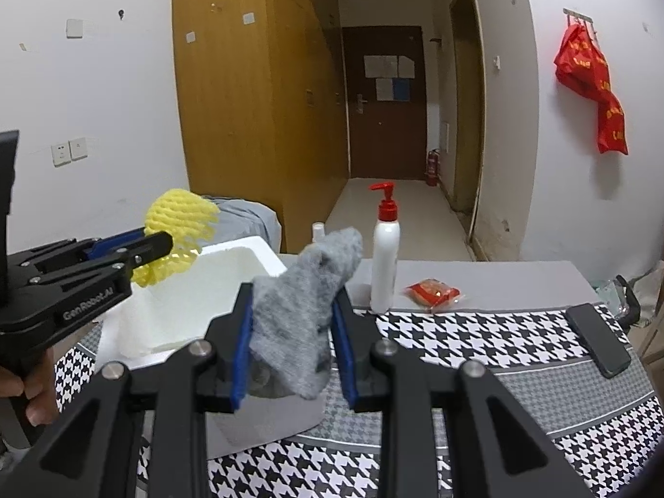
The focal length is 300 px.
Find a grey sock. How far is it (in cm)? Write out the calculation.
Pixel: (292, 304)
Edges: (253, 292), (331, 313)
Size in pixels = √((331 − 253)² + (313 − 292)²) = 81 px
True size ≈ 2.8 cm
Depth = focal length × true size ÷ size in pixels = 300 × 2.8 ÷ 81 = 10.4 cm
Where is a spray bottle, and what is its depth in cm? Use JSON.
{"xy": [386, 229], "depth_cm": 39.0}
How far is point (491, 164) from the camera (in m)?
1.58
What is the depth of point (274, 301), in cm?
9.6
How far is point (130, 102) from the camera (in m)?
1.19
